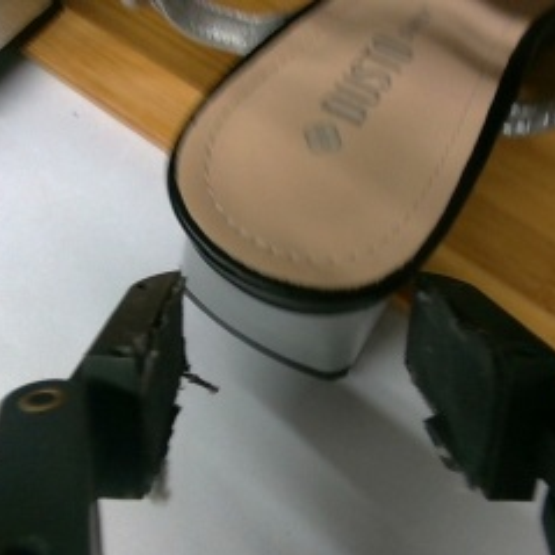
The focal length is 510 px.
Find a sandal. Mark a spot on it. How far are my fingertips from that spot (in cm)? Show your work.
Where the fingertips would meet: at (292, 307), depth ≈ 11.2 cm
Sandal: at (340, 133), depth ≈ 10.0 cm
Ahead = object depth - fingertip depth = 10.0 - 11.2 = -1.2 cm
Right of the fingertips ≈ 0.9 cm
Down from the fingertips ≈ -3.5 cm
Total distance = sqrt(ahead^2 + right^2 + down^2) = sqrt((-1.2)^2 + 0.9^2 + (-3.5)^2) = 3.8 cm
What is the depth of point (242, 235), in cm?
8.9
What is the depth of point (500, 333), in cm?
7.5
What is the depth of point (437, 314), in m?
0.09
